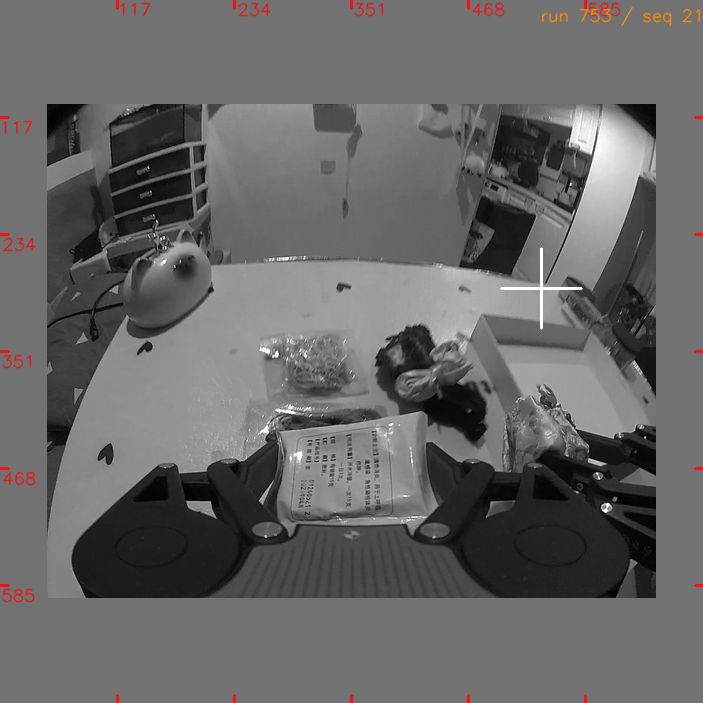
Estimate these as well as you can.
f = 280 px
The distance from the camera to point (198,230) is 32.0 inches.
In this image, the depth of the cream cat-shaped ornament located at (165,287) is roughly 13.8 inches.
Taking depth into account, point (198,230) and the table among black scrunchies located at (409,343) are 36.6 inches apart.
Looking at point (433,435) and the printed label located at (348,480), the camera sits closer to the printed label located at (348,480).
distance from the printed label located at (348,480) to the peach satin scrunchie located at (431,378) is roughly 8.0 inches
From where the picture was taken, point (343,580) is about 1.8 inches away.
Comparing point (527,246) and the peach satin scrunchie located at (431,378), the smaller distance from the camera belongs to the peach satin scrunchie located at (431,378).
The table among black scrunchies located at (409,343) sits 13.2 inches from the camera.
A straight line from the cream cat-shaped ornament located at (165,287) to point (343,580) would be 17.9 inches long.
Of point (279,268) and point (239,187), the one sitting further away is point (239,187).
